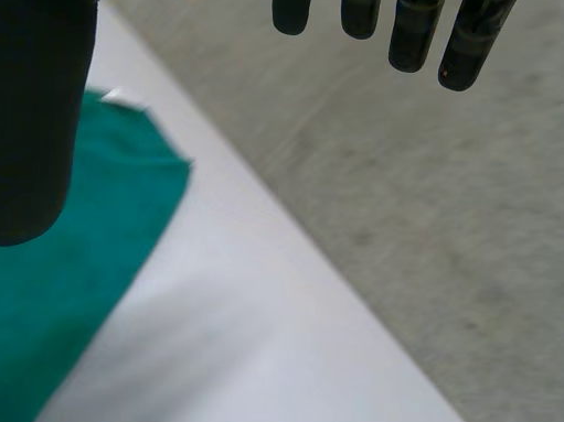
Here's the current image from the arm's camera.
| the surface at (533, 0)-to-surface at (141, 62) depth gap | 20.9 cm |
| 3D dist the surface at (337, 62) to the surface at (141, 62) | 35.5 cm |
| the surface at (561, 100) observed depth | 56.7 cm |
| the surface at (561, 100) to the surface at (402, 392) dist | 44.7 cm |
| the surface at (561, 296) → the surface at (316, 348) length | 34.9 cm |
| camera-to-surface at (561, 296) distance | 60.3 cm |
